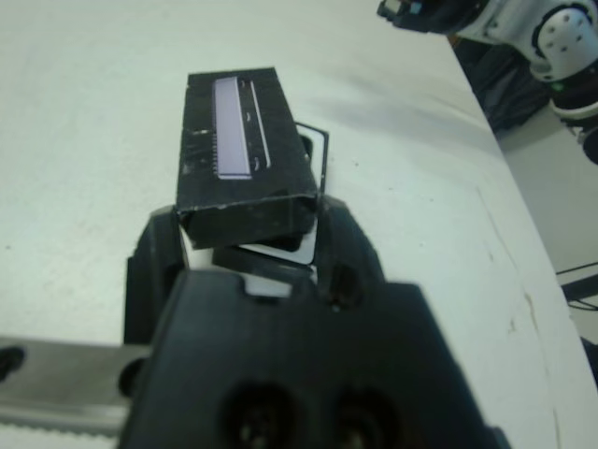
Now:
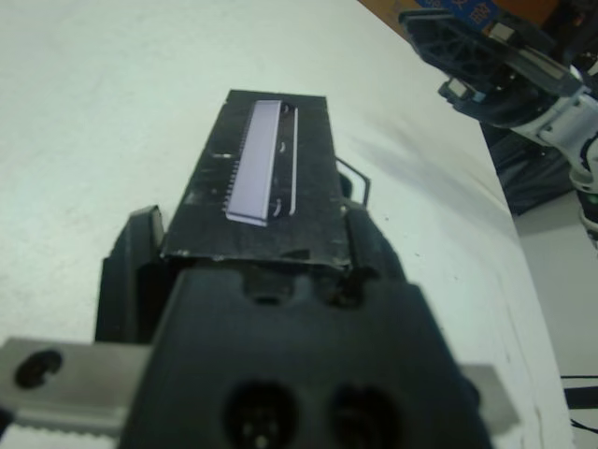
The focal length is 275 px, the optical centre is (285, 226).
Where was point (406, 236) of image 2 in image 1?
[377, 175]
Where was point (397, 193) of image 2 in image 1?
[364, 138]
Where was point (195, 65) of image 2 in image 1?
[150, 75]
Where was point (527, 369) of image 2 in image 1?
[513, 263]
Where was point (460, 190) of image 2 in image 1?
[430, 118]
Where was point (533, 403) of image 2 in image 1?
[522, 291]
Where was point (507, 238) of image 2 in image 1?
[486, 151]
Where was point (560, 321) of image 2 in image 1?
[580, 220]
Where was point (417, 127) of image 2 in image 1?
[378, 69]
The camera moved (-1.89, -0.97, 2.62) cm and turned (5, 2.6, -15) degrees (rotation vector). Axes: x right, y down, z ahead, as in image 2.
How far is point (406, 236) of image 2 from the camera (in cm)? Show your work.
In image 1: (377, 175)
Lens distortion: small
Corrected for the turn = (377, 175) rotated by (-5, -2.6, 15) degrees = (369, 223)
Shift in x = 369 − 406 = -37 px
Pixels from centre = 369 − 285 = 84 px
Depth = (focal length × move right − pixels from centre × move ahead) / shift = (275 × (-1.89) − 84 × 2.62) / (-37) = (-519.75 − 220.08) / (-37) = -739.83 / (-37) = 20.0 cm
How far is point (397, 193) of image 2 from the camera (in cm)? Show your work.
In image 1: (364, 138)
Lens distortion: small
Corrected for the turn = (364, 138) rotated by (-5, -2.6, 15) degrees = (366, 185)
Shift in x = 366 − 397 = -31 px
Pixels from centre = 366 − 285 = 81 px
Depth = (focal length × move right − pixels from centre × move ahead) / shift = (275 × (-1.89) − 81 × 2.62) / (-31) = (-519.75 − 212.22) / (-31) = -731.97 / (-31) = 23.6 cm
